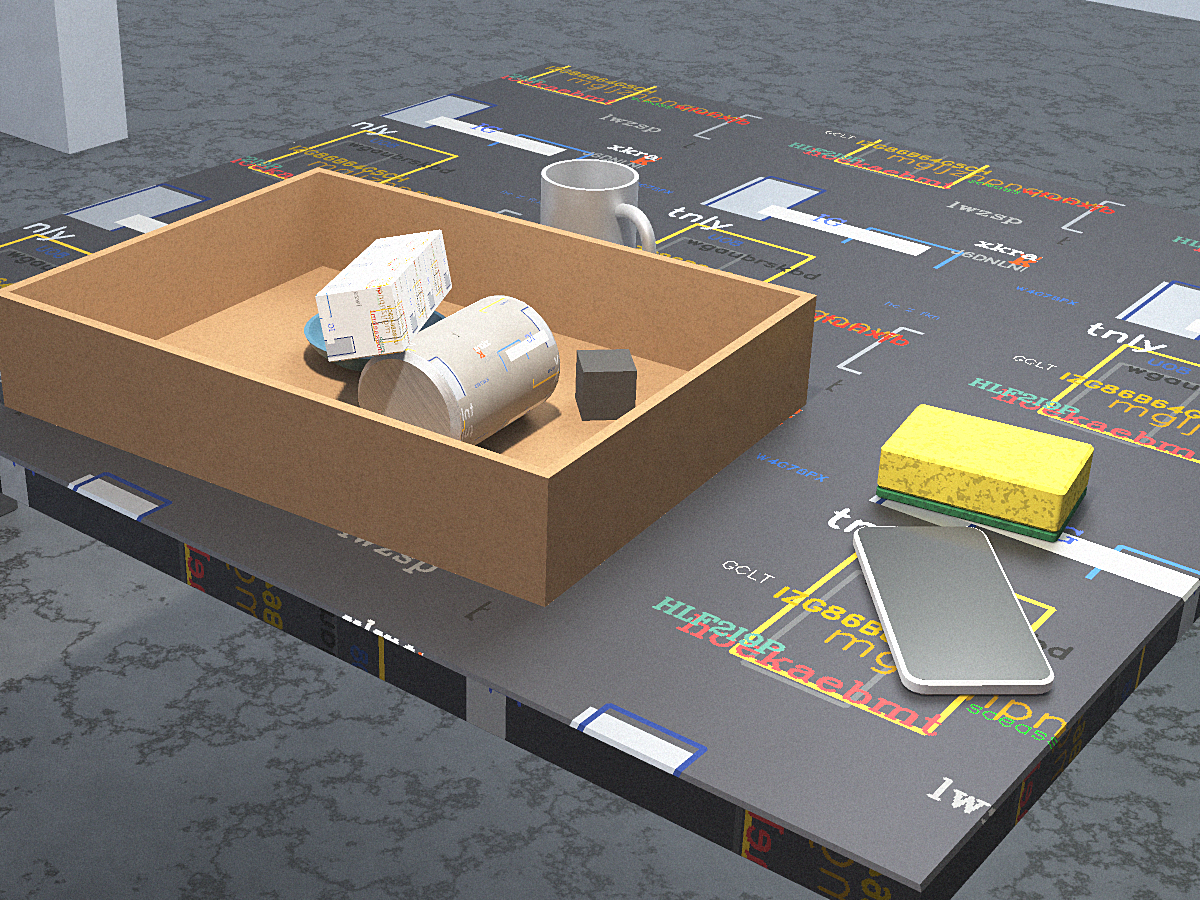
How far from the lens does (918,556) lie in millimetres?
987

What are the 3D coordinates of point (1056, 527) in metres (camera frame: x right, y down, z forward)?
(0.253, 0.043, 1.017)

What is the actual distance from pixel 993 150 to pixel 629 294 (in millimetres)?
3037

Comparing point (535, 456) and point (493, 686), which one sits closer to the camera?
point (493, 686)

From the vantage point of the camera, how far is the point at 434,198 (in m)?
1.271

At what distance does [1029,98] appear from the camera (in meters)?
4.449

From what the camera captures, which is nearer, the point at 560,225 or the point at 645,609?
the point at 645,609

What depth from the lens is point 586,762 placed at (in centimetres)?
85.7

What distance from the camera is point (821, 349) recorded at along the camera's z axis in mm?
1250

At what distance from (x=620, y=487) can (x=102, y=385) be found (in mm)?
320

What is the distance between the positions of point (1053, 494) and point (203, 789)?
120.6cm

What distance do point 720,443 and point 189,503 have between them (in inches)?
12.05

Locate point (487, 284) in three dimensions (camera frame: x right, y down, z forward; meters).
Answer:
(-0.078, -0.114, 1.268)

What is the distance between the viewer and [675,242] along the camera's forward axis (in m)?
1.424

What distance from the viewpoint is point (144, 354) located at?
1.039m

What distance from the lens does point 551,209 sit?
1.280 metres

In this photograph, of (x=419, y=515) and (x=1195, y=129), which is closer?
(x=419, y=515)

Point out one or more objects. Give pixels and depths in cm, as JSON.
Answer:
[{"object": "box", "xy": [384, 296], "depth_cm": 101.9}, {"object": "can", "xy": [467, 371], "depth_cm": 104.2}]
